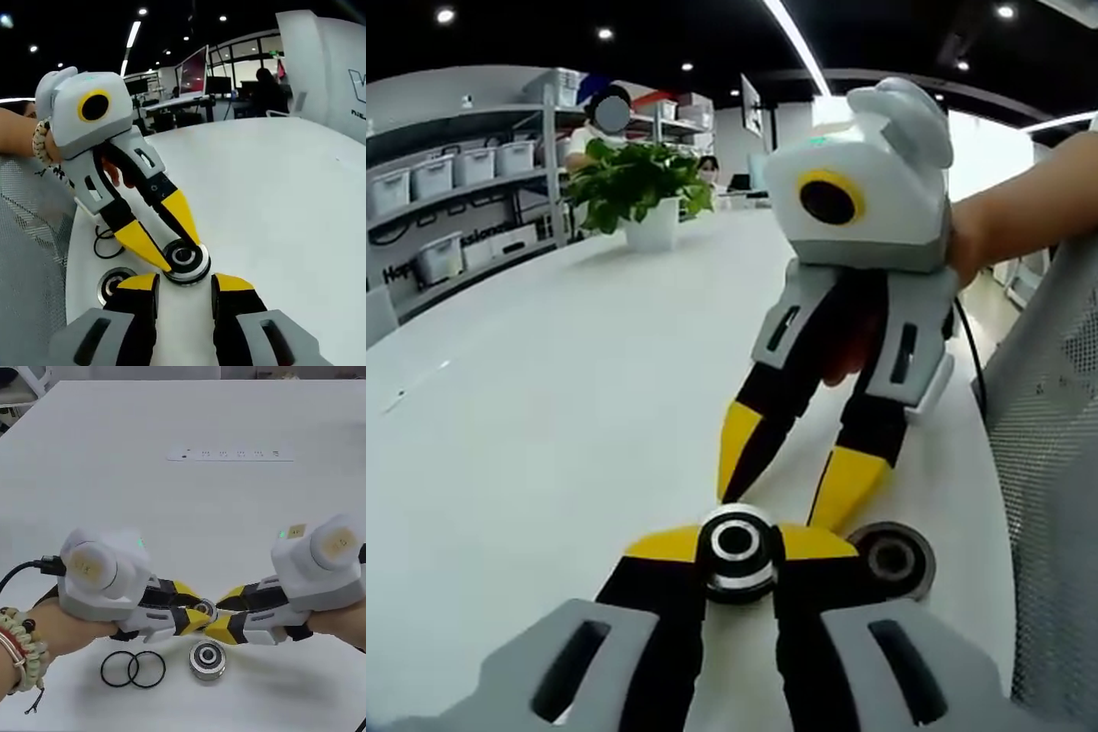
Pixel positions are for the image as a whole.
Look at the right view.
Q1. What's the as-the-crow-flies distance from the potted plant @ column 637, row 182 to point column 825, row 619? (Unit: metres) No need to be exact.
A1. Roughly 0.79 m.

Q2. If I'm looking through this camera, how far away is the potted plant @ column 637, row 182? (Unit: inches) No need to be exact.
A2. It's roughly 25 in from the lens.

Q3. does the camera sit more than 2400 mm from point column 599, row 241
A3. No.

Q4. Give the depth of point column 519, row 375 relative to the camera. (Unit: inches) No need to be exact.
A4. It's 11 in away.

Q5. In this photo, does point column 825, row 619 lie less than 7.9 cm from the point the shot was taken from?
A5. Yes.

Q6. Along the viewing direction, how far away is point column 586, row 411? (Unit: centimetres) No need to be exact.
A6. Somewhere near 23 cm.

